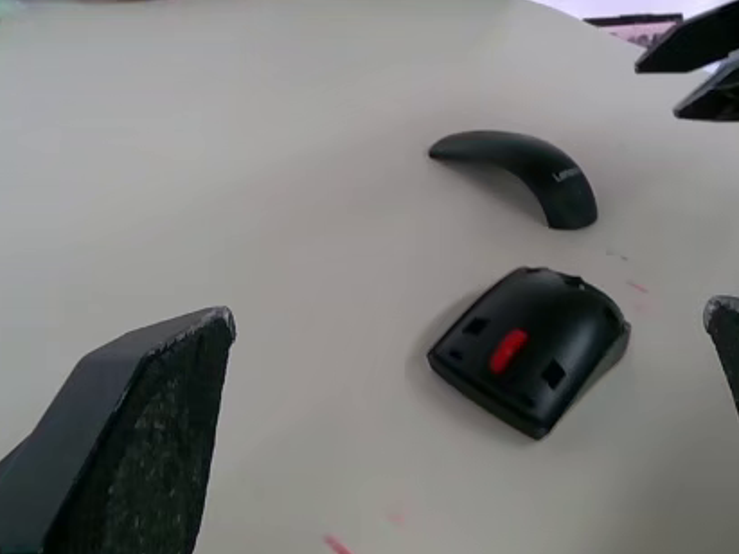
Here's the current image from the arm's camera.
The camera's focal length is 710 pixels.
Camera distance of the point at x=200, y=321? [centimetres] 9.4 centimetres
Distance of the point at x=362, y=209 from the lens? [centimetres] 37.3 centimetres
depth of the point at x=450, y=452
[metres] 0.249 metres
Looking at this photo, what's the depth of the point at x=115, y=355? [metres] 0.079 metres
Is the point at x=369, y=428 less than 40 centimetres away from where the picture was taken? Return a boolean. true
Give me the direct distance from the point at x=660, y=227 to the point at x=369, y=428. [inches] 10.1 inches
